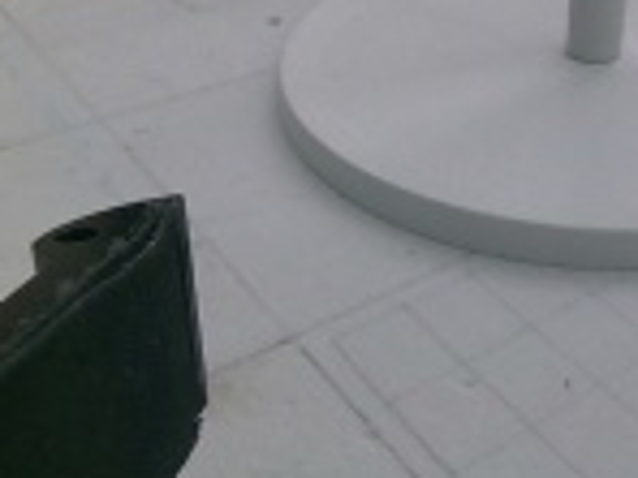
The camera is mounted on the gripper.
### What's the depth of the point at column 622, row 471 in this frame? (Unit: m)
0.179 meters

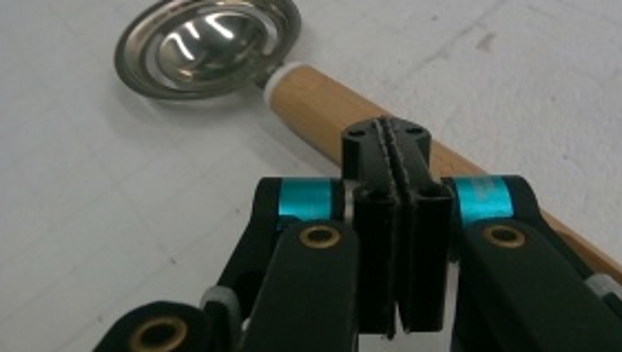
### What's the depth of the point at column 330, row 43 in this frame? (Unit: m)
0.191 meters

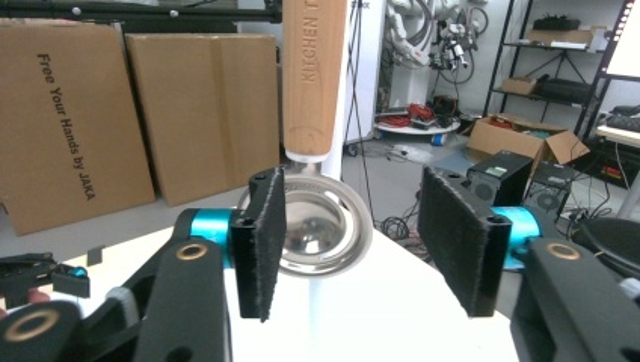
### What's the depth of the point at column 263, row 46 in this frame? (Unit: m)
1.853 meters

